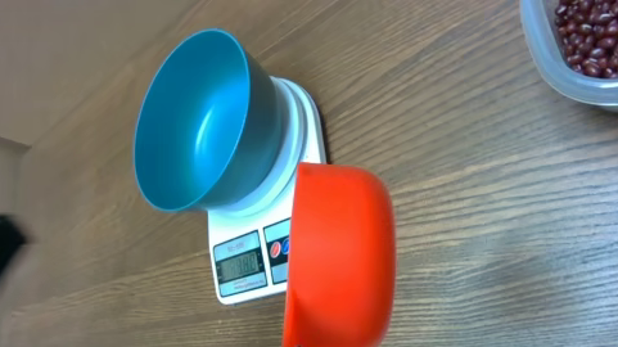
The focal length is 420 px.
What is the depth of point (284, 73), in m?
0.449
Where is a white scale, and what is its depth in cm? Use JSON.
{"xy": [249, 224], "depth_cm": 41.0}
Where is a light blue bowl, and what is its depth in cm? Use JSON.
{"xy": [210, 124], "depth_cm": 44.3}
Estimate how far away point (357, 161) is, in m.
0.369
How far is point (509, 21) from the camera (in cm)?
30.5
